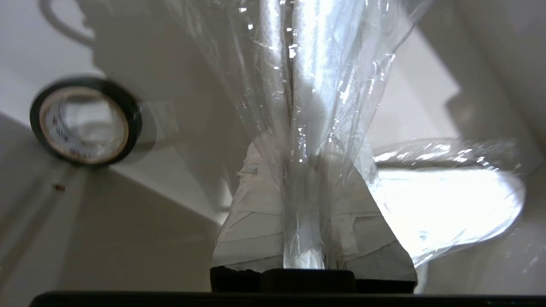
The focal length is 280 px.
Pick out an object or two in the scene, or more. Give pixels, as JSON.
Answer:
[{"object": "film", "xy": [324, 64]}]

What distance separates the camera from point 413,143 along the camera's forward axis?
0.837 feet

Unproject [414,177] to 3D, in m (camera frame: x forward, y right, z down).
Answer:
(0.259, 0.132, 0.022)

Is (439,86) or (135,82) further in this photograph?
(439,86)

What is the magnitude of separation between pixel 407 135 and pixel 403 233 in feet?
0.321

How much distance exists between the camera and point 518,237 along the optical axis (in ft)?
0.974

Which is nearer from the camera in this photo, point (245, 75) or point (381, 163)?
point (245, 75)

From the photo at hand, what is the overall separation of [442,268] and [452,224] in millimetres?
71

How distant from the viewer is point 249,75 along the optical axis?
0.627 feet

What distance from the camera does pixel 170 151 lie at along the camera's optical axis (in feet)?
0.690

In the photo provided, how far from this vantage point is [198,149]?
8.46 inches

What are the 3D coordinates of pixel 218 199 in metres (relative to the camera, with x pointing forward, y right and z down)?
(0.238, -0.048, 0.039)

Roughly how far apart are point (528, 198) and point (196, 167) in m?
0.356

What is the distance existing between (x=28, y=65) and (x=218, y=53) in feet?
0.381

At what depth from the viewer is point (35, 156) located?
0.183 metres

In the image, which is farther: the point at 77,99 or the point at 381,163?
the point at 381,163

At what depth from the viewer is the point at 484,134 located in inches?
10.43

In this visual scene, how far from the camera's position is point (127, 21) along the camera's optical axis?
0.169 meters
